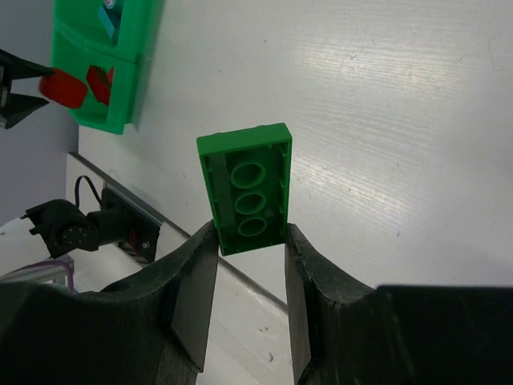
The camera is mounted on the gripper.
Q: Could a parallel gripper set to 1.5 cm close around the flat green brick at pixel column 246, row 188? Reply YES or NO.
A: NO.
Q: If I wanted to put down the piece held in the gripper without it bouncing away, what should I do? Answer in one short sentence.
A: Lower it until it rests on the table, then open the fingers slowly.
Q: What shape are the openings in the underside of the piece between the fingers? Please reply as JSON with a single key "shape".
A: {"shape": "round"}
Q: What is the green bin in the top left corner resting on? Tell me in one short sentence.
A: The green bin is resting on the pale tabletop, near its edge.
